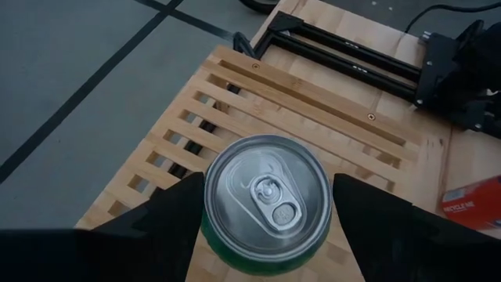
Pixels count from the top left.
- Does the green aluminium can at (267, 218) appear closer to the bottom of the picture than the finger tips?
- Yes.
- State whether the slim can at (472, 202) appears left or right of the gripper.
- Right.
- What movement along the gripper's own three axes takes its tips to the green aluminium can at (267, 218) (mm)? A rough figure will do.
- Left 4 mm / down 7 mm / back 12 mm.
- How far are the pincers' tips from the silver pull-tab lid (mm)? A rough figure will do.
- Roughly 7 mm.
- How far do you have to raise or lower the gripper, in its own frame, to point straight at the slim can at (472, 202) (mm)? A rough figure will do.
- Down 142 mm.
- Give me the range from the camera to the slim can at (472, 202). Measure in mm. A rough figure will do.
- Roughly 351 mm.
